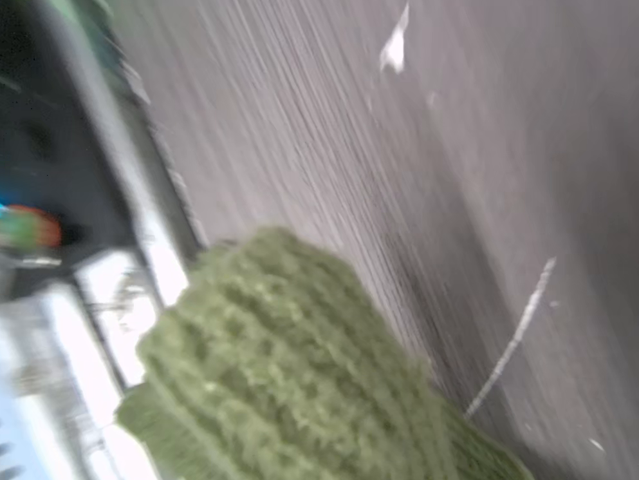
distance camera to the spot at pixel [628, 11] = 14.5 centimetres
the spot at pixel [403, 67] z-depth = 16.2 centimetres
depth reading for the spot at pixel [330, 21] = 16.8 centimetres
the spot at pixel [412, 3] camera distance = 16.2 centimetres
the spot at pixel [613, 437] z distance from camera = 14.4 centimetres
